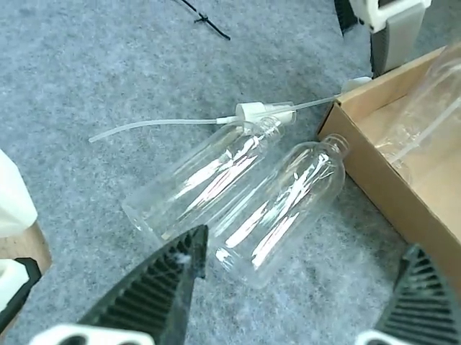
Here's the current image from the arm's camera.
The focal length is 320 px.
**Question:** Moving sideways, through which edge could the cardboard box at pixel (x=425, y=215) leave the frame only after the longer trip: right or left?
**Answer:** Left.

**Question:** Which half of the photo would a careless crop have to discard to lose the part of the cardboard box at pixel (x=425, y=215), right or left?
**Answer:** Right.

